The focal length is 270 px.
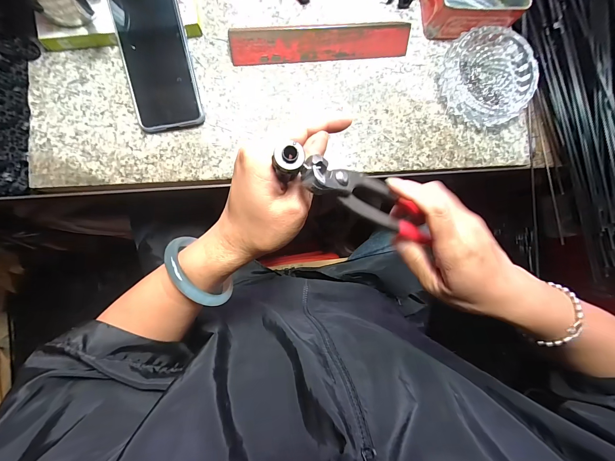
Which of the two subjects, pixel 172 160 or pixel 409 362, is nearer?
pixel 409 362

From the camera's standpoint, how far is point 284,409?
212mm

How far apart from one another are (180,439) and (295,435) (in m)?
0.077

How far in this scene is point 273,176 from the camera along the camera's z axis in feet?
0.573

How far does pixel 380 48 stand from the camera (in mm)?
357

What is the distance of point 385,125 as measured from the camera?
1.188 ft

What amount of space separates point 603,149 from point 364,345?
1.297 ft

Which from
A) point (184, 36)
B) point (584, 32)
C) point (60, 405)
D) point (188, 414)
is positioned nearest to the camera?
point (188, 414)

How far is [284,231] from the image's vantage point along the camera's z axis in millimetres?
190

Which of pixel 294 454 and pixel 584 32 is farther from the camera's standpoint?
pixel 584 32

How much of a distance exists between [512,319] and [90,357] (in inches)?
13.61

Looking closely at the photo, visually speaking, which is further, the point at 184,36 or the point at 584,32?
the point at 584,32

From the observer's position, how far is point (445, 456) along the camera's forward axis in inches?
7.37

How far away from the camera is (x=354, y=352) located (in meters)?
0.274

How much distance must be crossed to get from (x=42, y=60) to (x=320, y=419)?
48.9 cm

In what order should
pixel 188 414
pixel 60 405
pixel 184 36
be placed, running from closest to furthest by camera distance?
pixel 188 414, pixel 60 405, pixel 184 36

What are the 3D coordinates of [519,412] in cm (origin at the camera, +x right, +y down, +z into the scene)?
(18.8, 16.1, 24.0)

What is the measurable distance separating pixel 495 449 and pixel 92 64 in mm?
547

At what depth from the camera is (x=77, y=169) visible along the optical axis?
0.319m

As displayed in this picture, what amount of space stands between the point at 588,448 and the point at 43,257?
1239 mm

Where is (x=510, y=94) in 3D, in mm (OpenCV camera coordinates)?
(276, -185, 369)

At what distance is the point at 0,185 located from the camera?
309 mm

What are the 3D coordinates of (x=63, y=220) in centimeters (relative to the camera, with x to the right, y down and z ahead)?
(-55.7, -2.2, 62.1)
